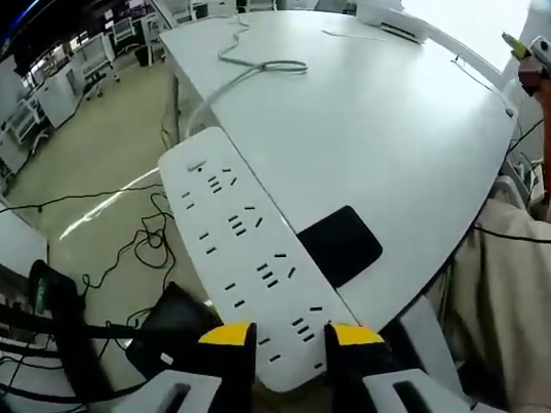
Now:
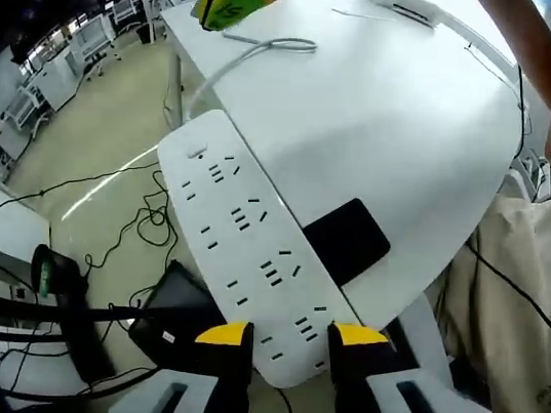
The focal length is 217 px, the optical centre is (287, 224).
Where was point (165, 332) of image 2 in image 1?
[163, 354]
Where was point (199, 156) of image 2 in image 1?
[198, 169]
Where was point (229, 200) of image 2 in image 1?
[226, 208]
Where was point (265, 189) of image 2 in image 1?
[260, 197]
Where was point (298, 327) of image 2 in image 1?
[294, 328]
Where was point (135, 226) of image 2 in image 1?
[133, 248]
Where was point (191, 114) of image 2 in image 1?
[190, 132]
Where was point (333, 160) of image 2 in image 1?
[325, 171]
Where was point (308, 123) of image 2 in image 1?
[300, 139]
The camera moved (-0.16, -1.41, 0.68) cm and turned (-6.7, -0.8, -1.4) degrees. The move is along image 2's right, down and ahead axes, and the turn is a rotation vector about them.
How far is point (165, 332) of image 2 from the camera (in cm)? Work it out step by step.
Same point in image 1: (163, 354)
Lens distortion: too large to triangulate
Depth ~ 67.3 cm
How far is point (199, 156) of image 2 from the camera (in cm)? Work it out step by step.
Same point in image 1: (198, 169)
Lens distortion: too large to triangulate
Depth ~ 15.8 cm
